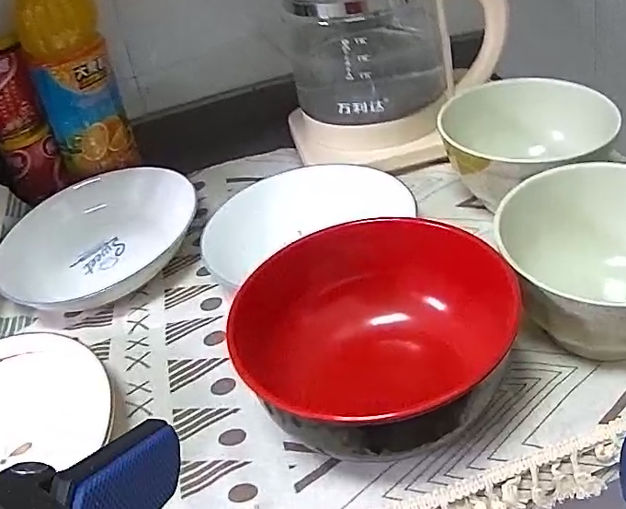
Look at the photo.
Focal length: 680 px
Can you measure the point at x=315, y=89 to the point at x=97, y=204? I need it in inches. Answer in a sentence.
The distance separating the point at x=315, y=89 and the point at x=97, y=204 is roughly 9.4 inches.
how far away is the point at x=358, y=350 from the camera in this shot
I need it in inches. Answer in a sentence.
The z-distance from the camera to the point at x=358, y=350 is 17.0 inches.
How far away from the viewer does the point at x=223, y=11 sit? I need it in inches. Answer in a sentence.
Looking through the camera, the point at x=223, y=11 is about 27.8 inches away.
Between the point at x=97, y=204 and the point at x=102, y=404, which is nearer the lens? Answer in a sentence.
Looking at the point at x=102, y=404 and the point at x=97, y=204, what sits nearer the lens is the point at x=102, y=404.
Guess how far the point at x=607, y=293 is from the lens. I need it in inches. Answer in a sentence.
From the look of it, the point at x=607, y=293 is 17.8 inches from the camera.
